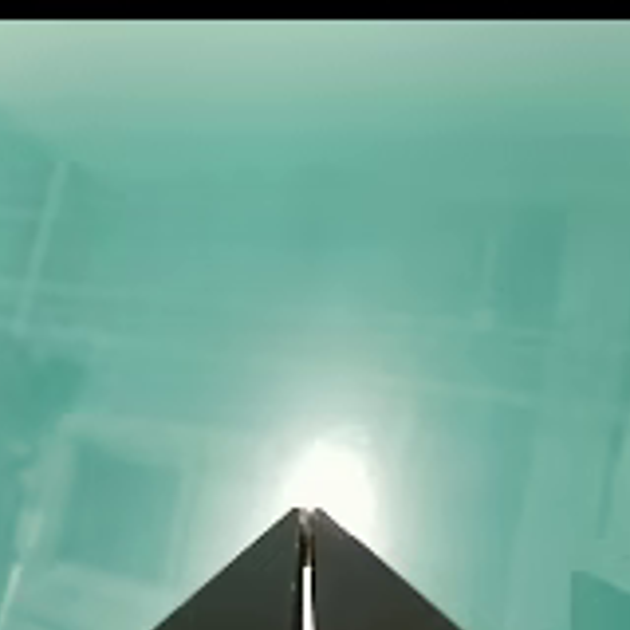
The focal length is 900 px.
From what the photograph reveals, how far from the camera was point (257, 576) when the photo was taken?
130 millimetres

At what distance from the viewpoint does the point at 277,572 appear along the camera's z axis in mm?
132

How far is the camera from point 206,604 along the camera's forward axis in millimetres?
120

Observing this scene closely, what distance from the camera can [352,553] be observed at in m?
0.142

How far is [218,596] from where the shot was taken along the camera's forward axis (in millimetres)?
123

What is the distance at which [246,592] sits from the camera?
0.124m

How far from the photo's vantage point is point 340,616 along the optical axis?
0.402ft
